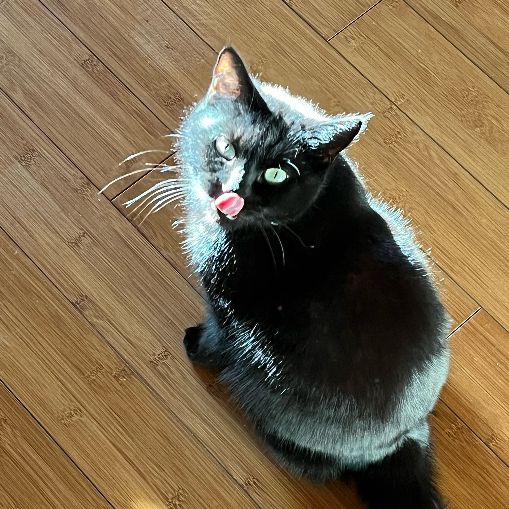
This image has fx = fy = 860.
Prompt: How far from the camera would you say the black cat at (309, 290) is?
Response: About 0.682m

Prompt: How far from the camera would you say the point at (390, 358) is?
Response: About 0.673m

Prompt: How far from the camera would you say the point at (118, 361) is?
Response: About 0.852m

